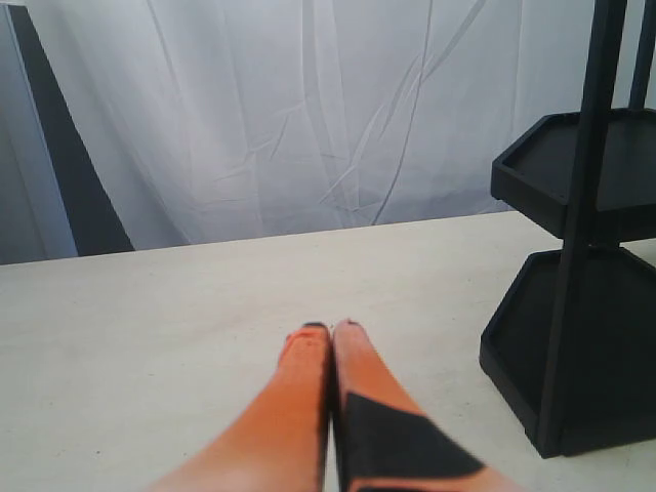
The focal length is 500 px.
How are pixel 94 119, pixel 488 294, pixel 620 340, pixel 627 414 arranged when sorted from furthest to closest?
pixel 94 119 > pixel 488 294 > pixel 620 340 > pixel 627 414

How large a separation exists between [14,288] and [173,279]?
0.632 feet

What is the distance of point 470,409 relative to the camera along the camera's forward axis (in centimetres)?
40.3

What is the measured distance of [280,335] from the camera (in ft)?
1.638

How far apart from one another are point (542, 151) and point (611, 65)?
0.136 meters

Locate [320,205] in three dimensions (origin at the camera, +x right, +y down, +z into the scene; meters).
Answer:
(-0.009, -0.028, 0.792)

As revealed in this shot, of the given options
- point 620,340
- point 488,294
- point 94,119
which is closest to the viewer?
point 620,340

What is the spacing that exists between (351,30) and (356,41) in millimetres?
16

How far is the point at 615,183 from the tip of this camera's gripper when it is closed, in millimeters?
275

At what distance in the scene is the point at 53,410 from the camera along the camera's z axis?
1.398ft

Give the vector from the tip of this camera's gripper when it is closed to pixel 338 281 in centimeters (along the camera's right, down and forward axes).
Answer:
(1.3, 3.6, 46.4)

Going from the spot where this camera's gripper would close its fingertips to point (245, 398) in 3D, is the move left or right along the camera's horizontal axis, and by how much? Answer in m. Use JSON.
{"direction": "left", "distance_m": 0.070}

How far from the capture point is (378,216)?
0.813 metres

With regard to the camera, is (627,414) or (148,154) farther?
(148,154)

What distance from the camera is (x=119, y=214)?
772 millimetres

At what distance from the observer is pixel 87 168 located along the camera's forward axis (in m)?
0.754

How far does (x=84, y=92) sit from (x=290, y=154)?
29.0 cm

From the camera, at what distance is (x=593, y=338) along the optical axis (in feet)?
1.397

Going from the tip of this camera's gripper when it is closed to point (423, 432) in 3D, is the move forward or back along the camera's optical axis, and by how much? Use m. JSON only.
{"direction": "back", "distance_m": 0.046}

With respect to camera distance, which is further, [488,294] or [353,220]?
[353,220]

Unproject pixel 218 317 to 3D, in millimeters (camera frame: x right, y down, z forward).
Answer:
(-114, 99, 535)

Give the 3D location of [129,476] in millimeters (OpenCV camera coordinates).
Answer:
(-141, 182, 366)

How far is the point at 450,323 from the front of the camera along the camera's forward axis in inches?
19.74

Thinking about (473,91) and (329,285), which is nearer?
(329,285)

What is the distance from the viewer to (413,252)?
635 millimetres

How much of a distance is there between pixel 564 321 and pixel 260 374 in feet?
0.846

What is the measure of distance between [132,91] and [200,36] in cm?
12.0
